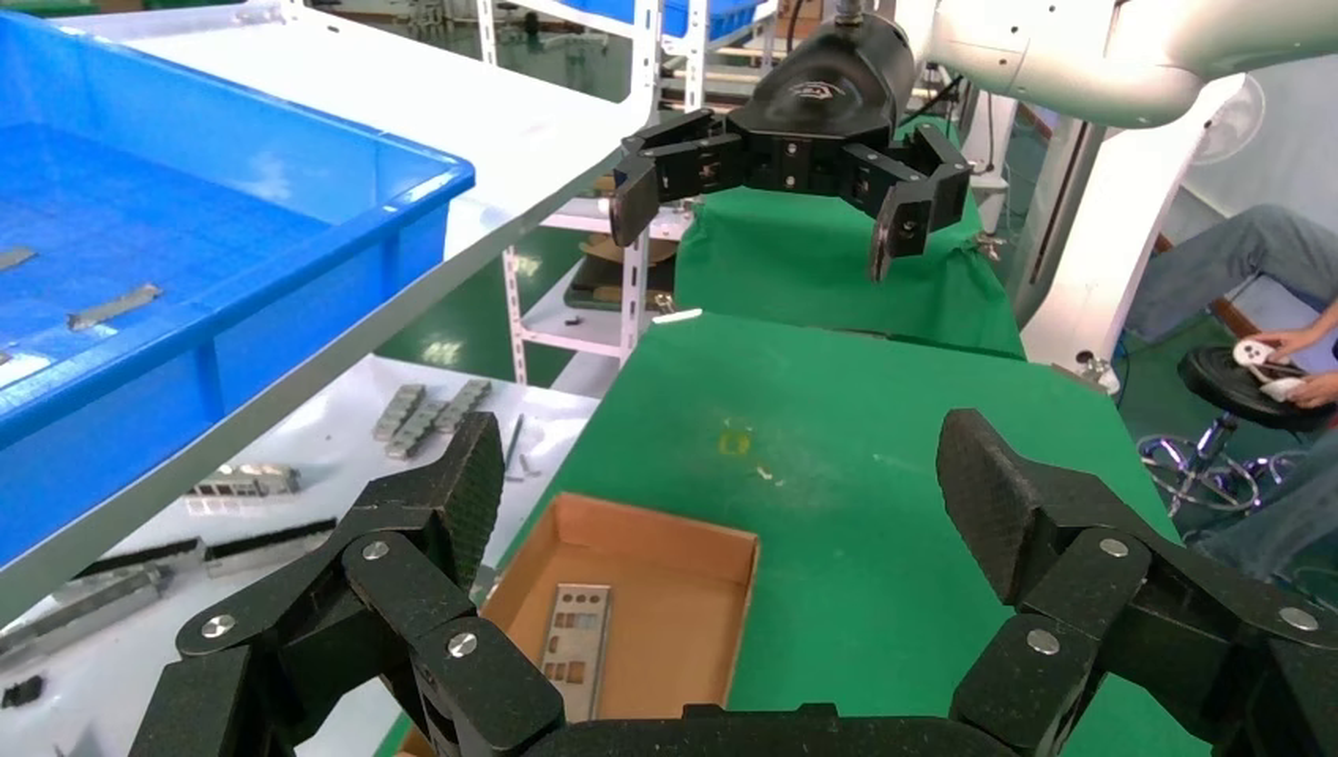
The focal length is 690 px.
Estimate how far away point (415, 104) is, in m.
0.68
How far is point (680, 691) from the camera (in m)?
0.50
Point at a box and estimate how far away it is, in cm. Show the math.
Pixel: (734, 617)
Edges: (601, 677), (638, 507)
Apparent span = sqrt((638 - 601)^2 + (677 - 507)^2) = 174 px
Actual span ≈ 13.7 cm
Distance = focal length * actual span / apparent span = 690 * 13.7 / 174 = 54.3 cm
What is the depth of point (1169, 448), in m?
1.94
